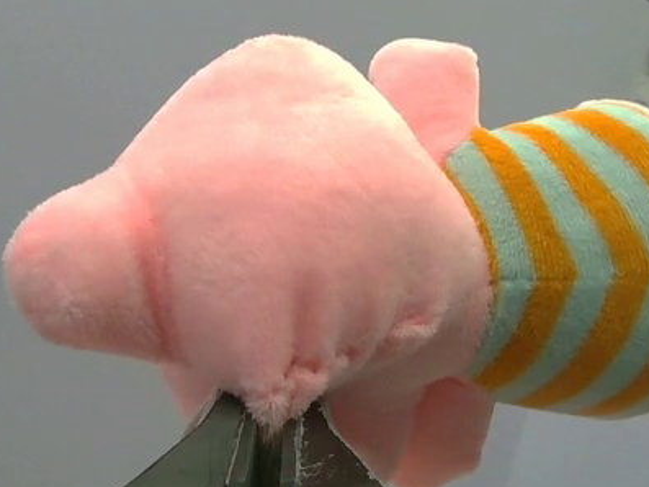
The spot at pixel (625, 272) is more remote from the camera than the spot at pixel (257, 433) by 3.6 cm.
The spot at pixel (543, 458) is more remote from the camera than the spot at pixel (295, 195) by 94.8 cm.
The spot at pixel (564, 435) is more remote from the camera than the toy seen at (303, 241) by 92.9 cm.
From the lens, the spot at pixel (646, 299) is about 13.9 cm away.
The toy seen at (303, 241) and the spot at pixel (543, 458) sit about 108.3 cm from each other.
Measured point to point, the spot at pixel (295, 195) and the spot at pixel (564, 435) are 106.2 cm apart.
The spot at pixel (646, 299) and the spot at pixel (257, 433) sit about 9.1 cm from each other.
